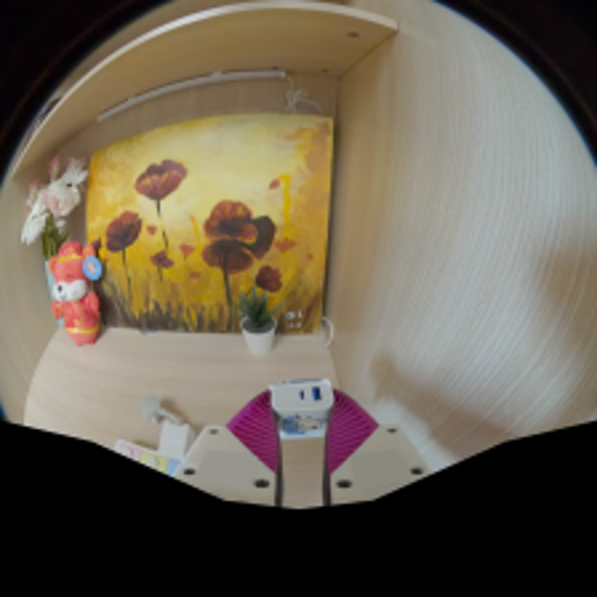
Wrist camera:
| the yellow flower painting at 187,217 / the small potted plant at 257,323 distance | 21 cm |
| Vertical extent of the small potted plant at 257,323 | 9 cm |
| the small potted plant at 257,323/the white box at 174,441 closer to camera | the white box |
